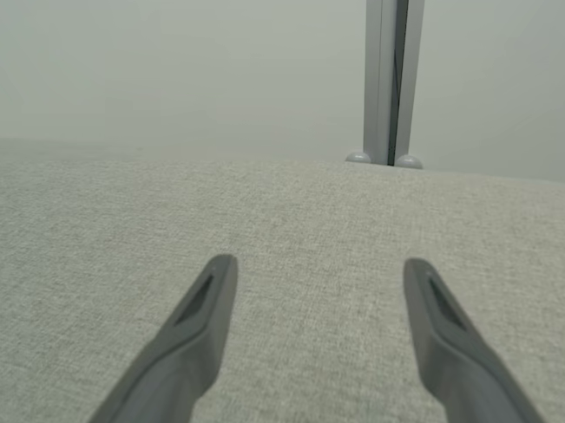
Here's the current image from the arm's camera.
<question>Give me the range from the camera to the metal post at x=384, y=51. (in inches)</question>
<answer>approximately 20.7 inches</answer>
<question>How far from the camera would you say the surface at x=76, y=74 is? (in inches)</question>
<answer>approximately 27.7 inches</answer>
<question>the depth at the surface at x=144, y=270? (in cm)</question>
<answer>approximately 20.2 centimetres</answer>
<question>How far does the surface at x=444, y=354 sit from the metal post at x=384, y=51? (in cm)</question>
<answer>approximately 51.1 centimetres</answer>
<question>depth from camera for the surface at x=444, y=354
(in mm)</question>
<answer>approximately 75 millimetres</answer>
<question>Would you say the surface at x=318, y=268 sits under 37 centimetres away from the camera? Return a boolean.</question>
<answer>true</answer>
